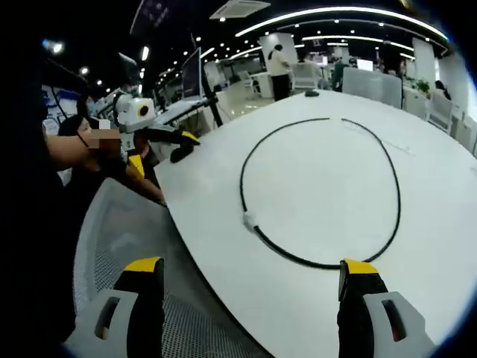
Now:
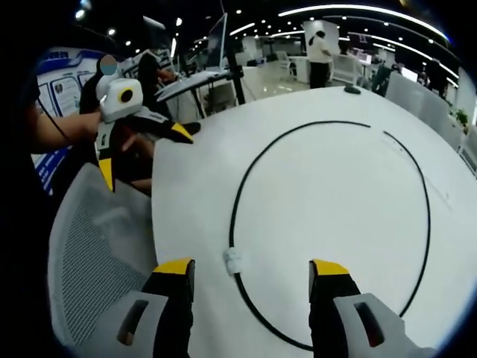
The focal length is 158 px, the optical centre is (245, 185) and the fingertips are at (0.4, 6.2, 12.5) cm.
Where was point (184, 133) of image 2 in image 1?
[193, 138]
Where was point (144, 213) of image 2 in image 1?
[163, 222]
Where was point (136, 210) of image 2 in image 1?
[153, 220]
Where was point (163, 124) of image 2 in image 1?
[174, 132]
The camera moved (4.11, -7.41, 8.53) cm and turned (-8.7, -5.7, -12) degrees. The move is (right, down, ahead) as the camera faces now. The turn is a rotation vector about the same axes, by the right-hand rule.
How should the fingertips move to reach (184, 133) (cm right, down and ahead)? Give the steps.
Same point in image 1: (193, 138)
Lens distortion: too large to triangulate
Depth by eye ≈ 24.9 cm
Right of the camera ≈ -10.6 cm
Down from the camera ≈ -8.9 cm
From the fingertips = (right, down, depth) - fingertips = (-10.6, -8.9, 24.9) - (0.4, 6.2, 12.5) = (-11.0, -15.1, 12.4) cm
If I closed now, would that point be between the fingertips? no
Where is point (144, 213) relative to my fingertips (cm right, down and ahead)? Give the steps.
Same point in image 1: (163, 222)
Lens distortion: too large to triangulate
Depth by eye ≈ 27.9 cm
Right of the camera ≈ -21.1 cm
Down from the camera ≈ 5.9 cm
From the fingertips = (right, down, depth) - fingertips = (-21.1, 5.9, 27.9) - (0.4, 6.2, 12.5) = (-21.5, -0.3, 15.4) cm
If I closed now, would that point be between the fingertips? no
